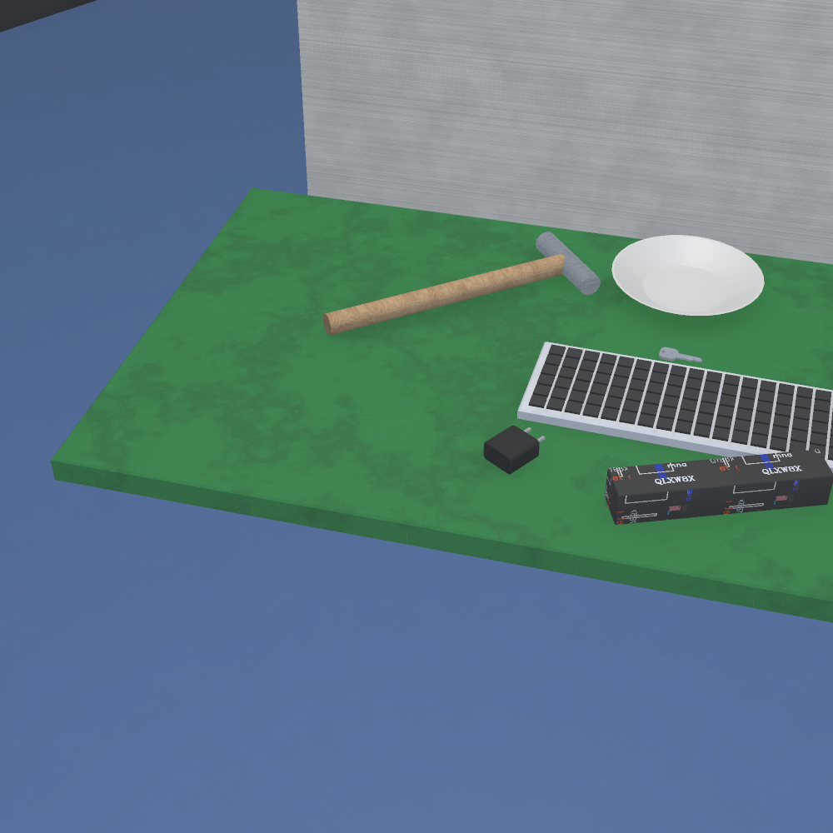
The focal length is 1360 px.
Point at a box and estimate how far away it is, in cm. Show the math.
Pixel: (717, 486)
Opposite edges: (716, 458), (721, 514)
Size in the image = √((721 - 716)² + (514 - 458)²) = 56 px
Actual size ≈ 5.4 cm
Distance = focal length × actual size / size in the image = 1360 × 5.4 / 56 = 131.1 cm
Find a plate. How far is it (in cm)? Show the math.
Pixel: (687, 275)
Opposite edges: (613, 275), (762, 275)
Size in the image = 762 - 613 = 149 px
Actual size ≈ 17.5 cm
Distance = focal length × actual size / size in the image = 1360 × 17.5 / 149 = 159.7 cm
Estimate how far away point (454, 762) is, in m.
1.96
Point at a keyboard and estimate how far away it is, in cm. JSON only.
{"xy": [676, 404], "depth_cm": 141.2}
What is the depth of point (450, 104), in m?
1.94
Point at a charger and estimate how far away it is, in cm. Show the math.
Pixel: (511, 449)
Opposite edges: (490, 462), (532, 435)
Size in the image = √((532 - 490)² + (462 - 435)²) = 50 px
Actual size ≈ 4.9 cm
Distance = focal length × actual size / size in the image = 1360 × 4.9 / 50 = 133.3 cm
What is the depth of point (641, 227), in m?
1.98
